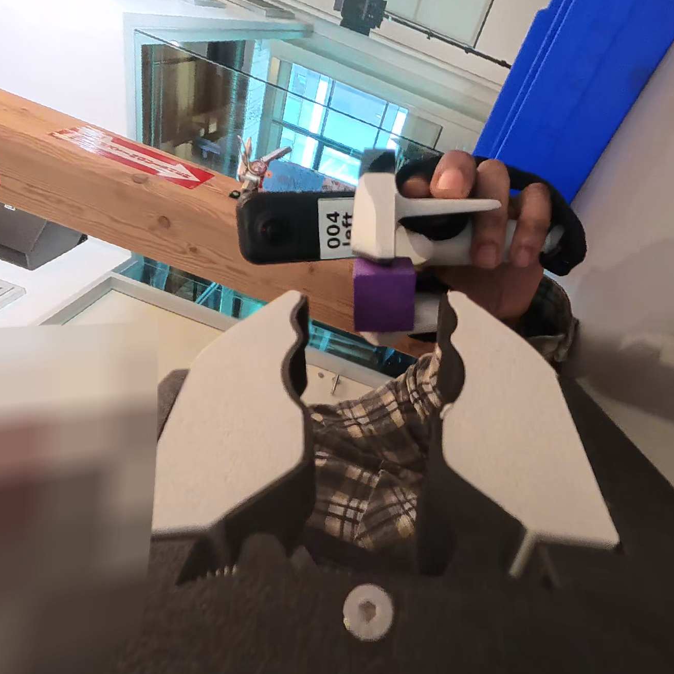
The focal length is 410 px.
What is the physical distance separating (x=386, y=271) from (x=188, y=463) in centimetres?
8.4

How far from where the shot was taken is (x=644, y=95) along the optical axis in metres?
0.36

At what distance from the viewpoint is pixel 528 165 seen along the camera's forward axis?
1.385ft

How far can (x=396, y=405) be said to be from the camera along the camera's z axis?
45.8 cm

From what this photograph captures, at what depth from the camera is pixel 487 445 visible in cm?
7.4

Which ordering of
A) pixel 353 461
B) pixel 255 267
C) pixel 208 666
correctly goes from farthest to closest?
pixel 255 267 → pixel 353 461 → pixel 208 666

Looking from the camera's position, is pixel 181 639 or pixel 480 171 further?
pixel 480 171

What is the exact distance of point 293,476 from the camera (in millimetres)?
71

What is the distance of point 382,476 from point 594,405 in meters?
0.35

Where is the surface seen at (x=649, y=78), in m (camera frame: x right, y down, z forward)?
(0.301, -0.248, 0.364)

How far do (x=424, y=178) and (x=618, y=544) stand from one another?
6.69 inches

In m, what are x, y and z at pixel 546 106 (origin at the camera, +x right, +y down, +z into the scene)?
(0.210, -0.229, 0.388)

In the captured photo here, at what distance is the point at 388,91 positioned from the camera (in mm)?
4388

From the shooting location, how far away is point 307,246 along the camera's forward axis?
272 millimetres

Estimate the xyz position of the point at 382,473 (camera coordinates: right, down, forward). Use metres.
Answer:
(0.049, 0.136, 0.416)

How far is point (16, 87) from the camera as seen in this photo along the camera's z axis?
7.398ft

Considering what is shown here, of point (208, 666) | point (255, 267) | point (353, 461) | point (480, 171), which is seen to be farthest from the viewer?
point (255, 267)

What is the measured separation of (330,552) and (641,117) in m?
0.48

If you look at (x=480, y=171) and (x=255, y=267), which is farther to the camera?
(x=255, y=267)

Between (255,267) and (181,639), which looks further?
(255,267)

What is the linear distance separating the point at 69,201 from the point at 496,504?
1.07 m

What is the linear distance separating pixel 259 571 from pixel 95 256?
122.59 inches

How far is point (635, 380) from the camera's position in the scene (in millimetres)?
254
